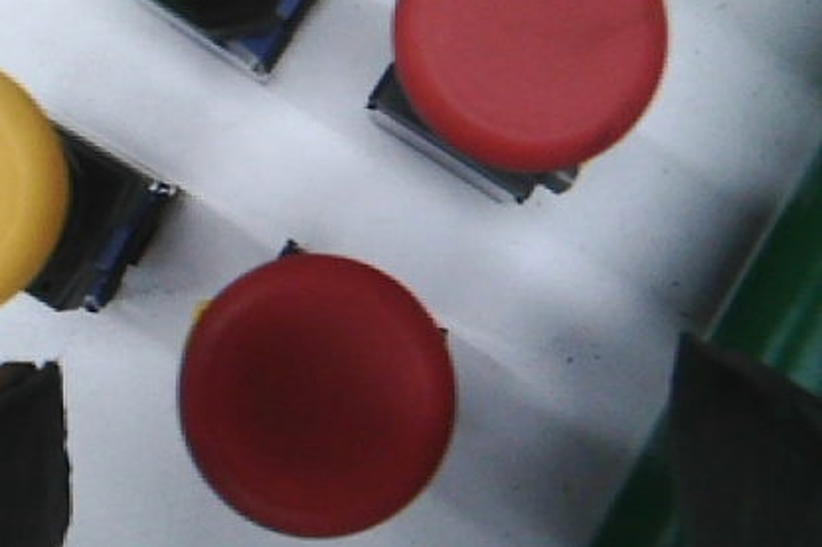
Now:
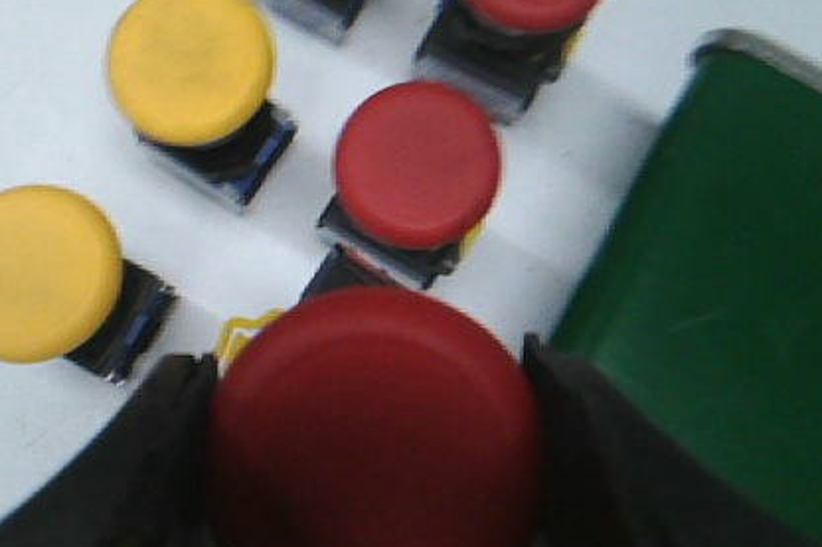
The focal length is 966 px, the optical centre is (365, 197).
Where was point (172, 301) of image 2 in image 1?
[170, 202]
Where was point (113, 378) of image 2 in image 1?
[90, 307]
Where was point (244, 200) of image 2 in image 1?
[263, 66]
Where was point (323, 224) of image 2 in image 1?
[376, 104]
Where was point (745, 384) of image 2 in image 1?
out of view
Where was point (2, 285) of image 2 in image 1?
out of view
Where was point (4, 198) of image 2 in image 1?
out of view
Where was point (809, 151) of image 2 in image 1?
out of view
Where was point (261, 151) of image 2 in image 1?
out of view
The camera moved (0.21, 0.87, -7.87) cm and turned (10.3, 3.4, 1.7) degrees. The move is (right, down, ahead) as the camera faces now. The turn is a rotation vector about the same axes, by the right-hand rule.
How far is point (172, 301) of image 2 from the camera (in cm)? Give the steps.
In image 1: (170, 202)
Lens distortion: small
With the camera's turn undone = (170, 202) rotated by (-10.3, -3.4, -1.7) degrees = (108, 386)
Shift in y = 386 - 301 = 85 px
Pixels from centre = 386 - 197 = 189 px
Depth = (focal length · move down - pixels from centre · move ahead) / shift = (966 · 0.87 - 189 · (-7.87)) / 85 = (840.42 - (-1487.43)) / 85 = 2327.85 / 85 = 27.4 cm
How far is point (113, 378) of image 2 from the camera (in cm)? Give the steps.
In image 1: (90, 307)
Lens distortion: small
With the camera's turn undone = (90, 307) rotated by (-10.3, -3.4, -1.7) degrees = (21, 502)
Shift in y = 502 - 378 = 124 px
Pixels from centre = 502 - 197 = 305 px
Depth = (focal length · move down - pixels from centre · move ahead) / shift = (966 · 0.87 - 305 · (-7.87)) / 124 = (840.42 - (-2400.35)) / 124 = 3240.77 / 124 = 26.1 cm
